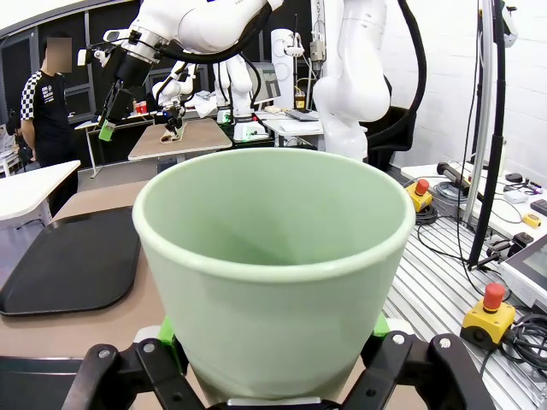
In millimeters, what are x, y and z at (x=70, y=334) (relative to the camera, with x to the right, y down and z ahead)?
(-259, 159, 314)

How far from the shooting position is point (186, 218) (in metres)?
0.118

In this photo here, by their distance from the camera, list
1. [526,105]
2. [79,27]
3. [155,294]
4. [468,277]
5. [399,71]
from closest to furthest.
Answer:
[155,294] → [468,277] → [526,105] → [399,71] → [79,27]

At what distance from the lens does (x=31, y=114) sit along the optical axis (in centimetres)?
145.0

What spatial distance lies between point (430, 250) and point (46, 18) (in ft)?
16.731

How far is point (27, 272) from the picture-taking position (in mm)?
427

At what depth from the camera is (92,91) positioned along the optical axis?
12.237 ft

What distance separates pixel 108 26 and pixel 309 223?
15.699 ft

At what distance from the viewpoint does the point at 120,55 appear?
0.461 metres

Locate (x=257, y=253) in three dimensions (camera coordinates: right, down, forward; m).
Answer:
(-0.007, 0.021, 0.146)

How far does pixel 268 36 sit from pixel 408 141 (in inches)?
111.60

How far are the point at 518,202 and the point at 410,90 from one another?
2.454 meters

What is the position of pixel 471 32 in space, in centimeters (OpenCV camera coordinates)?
(171.0, -153.6, 195.2)

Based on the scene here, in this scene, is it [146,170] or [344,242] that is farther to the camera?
[146,170]

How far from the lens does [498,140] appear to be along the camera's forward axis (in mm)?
440

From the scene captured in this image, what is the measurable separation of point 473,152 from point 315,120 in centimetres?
115.7

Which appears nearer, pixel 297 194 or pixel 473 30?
pixel 297 194

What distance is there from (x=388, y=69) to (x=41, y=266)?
3.581m

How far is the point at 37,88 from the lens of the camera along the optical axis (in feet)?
4.795

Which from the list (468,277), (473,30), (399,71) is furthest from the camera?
(399,71)

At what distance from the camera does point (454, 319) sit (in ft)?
1.609

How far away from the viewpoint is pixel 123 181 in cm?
345.8

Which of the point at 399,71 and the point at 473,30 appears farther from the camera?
the point at 399,71
